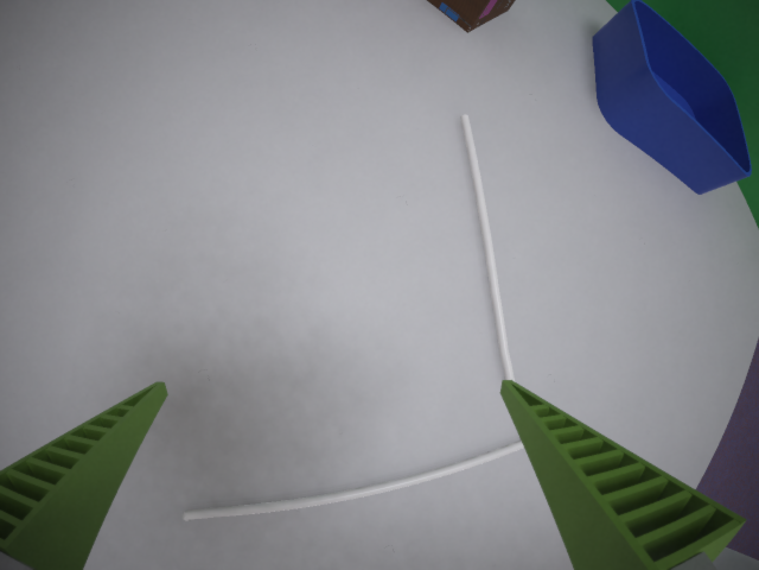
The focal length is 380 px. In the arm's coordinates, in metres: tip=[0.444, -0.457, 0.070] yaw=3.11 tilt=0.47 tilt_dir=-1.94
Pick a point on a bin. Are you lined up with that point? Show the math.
Bin: pixel (659, 115)
Spot straight below the gripper: (311, 363)
Gap right in the picture ≈ 0.290 m
Gap up in the picture ≈ 0.194 m
Picture right, in the arm's axes = (cos(yaw), sin(yaw)) = (cos(3.11), sin(3.11)) = (-1.000, 0.032)
Picture up, in the arm's axes = (-sin(yaw), cos(yaw)) = (-0.032, -1.000)
Move = gap right × picture right + gap up × picture up = 0.290 × (-1.000, 0.032) + 0.194 × (-0.032, -1.000) = (-0.296, -0.185) m
New position = tip + move = (0.444, -0.457) + (-0.296, -0.185) = (0.148, -0.642) m
Length of the move = √((-0.296)² + (-0.185)²) = 0.349 m
Lined up (within 0.02 m)? 0.349 ≥ 0.02, so no
